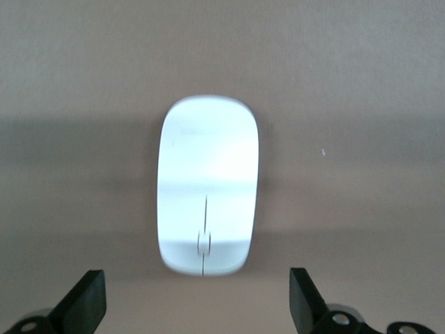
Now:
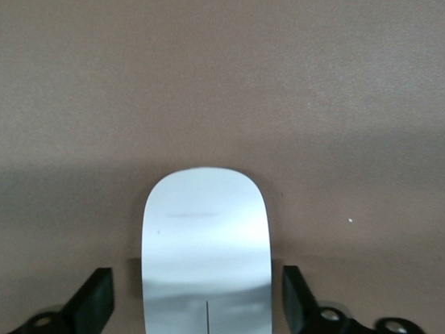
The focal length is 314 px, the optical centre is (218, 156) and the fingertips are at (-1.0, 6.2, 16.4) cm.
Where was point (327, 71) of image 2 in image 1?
[320, 28]
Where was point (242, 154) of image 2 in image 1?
[243, 89]
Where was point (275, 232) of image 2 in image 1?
[263, 159]
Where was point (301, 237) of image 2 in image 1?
[284, 166]
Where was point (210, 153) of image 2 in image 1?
[218, 85]
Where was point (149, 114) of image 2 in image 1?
[170, 50]
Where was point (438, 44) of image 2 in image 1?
[414, 15]
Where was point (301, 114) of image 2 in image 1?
[294, 63]
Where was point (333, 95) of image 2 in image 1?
[322, 49]
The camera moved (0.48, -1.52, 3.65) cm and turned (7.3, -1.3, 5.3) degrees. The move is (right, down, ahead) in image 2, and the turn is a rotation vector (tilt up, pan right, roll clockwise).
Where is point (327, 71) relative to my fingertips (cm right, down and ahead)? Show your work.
Match in image 1: (320, 28)
Lens distortion: small
With the camera's turn undone = (320, 28) rotated by (-7.3, 1.3, -5.3) degrees = (313, 63)
Disparity in x = 313 - 327 = -14 px
Pixels from centre = 313 - 218 = 95 px
Depth = (focal length * move right - pixels from centre * move ahead) / disparity = (314 * 0.48 - 95 * 3.65) / (-14) = (150.72 - 346.75) / (-14) = -196.03 / (-14) = 14.0 cm
Right of the camera = (x - centre x) * depth / focal length = (327 - 218) * 14.0 / 314 = 4.9 cm
Down from the camera = (y - centre y) * depth / focal length = (71 - 156) * 14.0 / 314 = -3.8 cm
From the fingertips = (right, down, depth) - fingertips = (4.9, -3.8, 14.0) - (-1.0, 6.2, 16.4) = (5.9, -10.0, -2.4) cm
Would the fingertips close on that exact spot? no
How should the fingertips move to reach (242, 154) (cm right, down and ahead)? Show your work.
Match in image 1: (243, 89)
Lens distortion: small
With the camera's turn undone = (243, 89) rotated by (-7.3, 1.3, -5.3) degrees = (245, 128)
Disparity in y = 128 - 154 = -26 px
Pixels from centre = 128 - 156 = -28 px
Depth = (focal length * move down - pixels from centre * move ahead) / disparity = (314 * (-1.52) - (-28) * 3.65) / (-26) = (-477.28 - (-102.2)) / (-26) = -375.08 / (-26) = 14.4 cm
Right of the camera = (x - centre x) * depth / focal length = (242 - 218) * 14.4 / 314 = 1.1 cm
Down from the camera = (y - centre y) * depth / focal length = (154 - 156) * 14.4 / 314 = -0.1 cm
From the fingertips = (right, down, depth) - fingertips = (1.1, -0.1, 14.4) - (-1.0, 6.2, 16.4) = (2.1, -6.3, -2.0) cm
Would the fingertips close on that exact spot? no
